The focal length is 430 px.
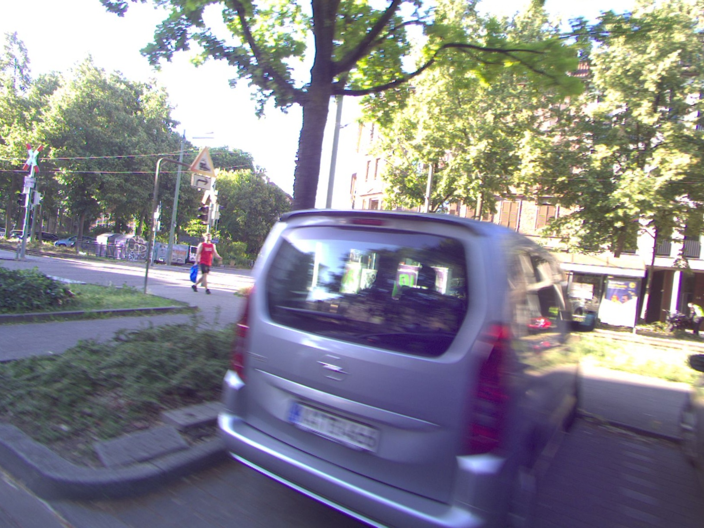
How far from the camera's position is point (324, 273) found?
10.6 ft

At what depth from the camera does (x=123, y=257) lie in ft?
98.5

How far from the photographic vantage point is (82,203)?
115ft

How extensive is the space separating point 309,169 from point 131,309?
5197 mm

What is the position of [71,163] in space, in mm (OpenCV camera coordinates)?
(-20805, -7124, 33212)

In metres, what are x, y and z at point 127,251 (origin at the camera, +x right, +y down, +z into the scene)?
(-15.10, -0.77, 29.87)

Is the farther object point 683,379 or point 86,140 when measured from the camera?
point 86,140

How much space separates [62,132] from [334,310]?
1454 inches

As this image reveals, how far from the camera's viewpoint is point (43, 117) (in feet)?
112

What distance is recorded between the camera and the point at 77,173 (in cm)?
3238

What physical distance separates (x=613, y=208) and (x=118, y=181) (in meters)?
32.1

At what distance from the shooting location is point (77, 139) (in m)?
32.1

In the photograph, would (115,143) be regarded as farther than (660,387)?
Yes

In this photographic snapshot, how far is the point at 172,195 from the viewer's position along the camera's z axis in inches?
1491

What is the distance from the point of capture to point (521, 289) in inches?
79.5

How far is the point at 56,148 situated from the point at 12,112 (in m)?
3.55

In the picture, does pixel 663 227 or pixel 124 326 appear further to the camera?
pixel 663 227

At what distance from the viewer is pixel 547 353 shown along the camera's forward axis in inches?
90.8

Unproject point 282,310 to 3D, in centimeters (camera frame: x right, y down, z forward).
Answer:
(-39, 25, 245)

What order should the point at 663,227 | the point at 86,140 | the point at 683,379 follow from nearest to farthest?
the point at 683,379 → the point at 663,227 → the point at 86,140

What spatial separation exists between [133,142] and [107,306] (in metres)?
29.7

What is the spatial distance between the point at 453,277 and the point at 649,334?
66.0 feet

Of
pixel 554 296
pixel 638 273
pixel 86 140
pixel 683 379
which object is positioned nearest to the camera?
pixel 554 296
